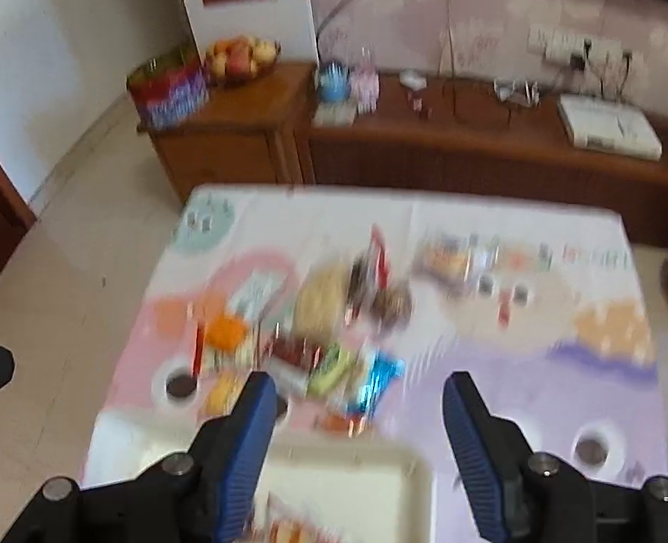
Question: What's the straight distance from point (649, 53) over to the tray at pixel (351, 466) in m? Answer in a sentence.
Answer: A string stretched from point (649, 53) to the tray at pixel (351, 466) would measure 1.562 m.

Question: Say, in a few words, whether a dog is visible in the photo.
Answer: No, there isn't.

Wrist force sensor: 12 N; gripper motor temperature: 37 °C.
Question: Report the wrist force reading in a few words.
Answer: 12 N

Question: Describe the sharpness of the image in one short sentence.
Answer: The image is rather blurry, with fine details hard to make out.

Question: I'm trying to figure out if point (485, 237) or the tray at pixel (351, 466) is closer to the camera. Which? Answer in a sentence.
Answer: The nearer to the camera, of point (485, 237) and the tray at pixel (351, 466), is the tray at pixel (351, 466).

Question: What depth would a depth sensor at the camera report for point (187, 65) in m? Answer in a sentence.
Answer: The z-distance from the camera to point (187, 65) is 1.082 m.

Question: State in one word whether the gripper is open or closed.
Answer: Open

